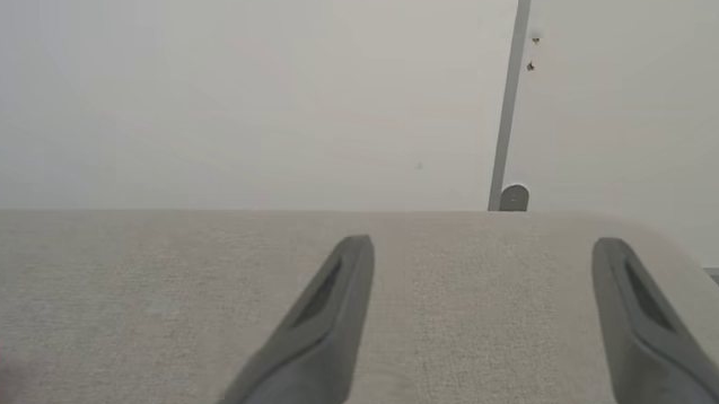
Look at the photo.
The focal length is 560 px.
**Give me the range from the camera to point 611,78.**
About 703 millimetres from the camera.

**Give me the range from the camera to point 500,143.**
About 723 millimetres from the camera.

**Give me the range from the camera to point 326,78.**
About 665 millimetres from the camera.

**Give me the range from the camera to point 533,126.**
About 747 millimetres from the camera.

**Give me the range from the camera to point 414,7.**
About 617 millimetres from the camera.

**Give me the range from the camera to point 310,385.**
About 85 millimetres from the camera.

